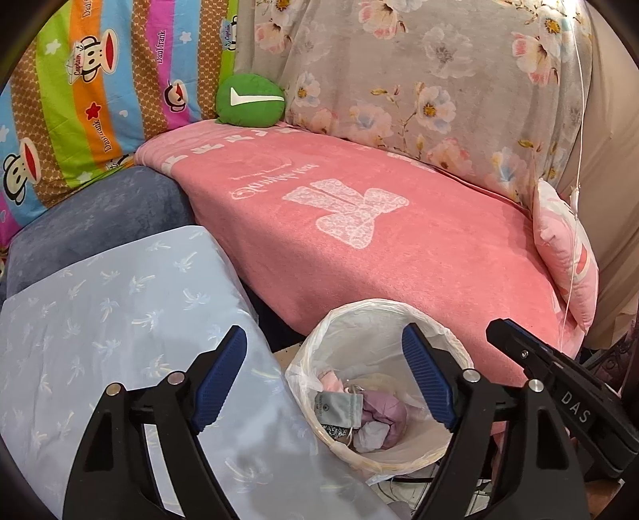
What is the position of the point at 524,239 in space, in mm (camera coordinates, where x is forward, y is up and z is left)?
(542, 65, -582)

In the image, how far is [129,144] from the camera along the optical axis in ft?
2.238

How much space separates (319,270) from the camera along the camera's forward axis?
42.6 centimetres

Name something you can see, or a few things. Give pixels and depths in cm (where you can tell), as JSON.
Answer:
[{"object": "dark blue cushion", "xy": [100, 211]}, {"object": "white plastic bag", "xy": [447, 340], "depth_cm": 32.5}, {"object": "light blue patterned pillow", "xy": [119, 320], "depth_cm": 27.4}, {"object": "pink pillow", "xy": [566, 256]}, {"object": "green round cushion", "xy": [251, 100], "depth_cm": 94.7}, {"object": "pink blanket", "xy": [399, 239], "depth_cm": 45.6}]

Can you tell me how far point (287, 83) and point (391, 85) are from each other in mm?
540

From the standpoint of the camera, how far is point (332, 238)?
0.425 m

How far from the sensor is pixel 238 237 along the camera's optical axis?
0.530 m

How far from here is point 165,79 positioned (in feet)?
2.045

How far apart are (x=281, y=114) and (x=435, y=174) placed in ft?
2.619

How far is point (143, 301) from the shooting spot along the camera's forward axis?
1.020 ft

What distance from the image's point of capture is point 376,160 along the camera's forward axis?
77.7 centimetres

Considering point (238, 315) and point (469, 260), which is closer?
point (238, 315)

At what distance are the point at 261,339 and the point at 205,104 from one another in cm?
114.3

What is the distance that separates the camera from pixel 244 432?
21.2cm

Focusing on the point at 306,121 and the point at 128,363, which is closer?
the point at 128,363

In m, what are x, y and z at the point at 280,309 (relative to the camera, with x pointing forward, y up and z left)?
(0.536, -0.106, 0.098)

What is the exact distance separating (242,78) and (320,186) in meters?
0.889

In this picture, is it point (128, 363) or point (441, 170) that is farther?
point (441, 170)
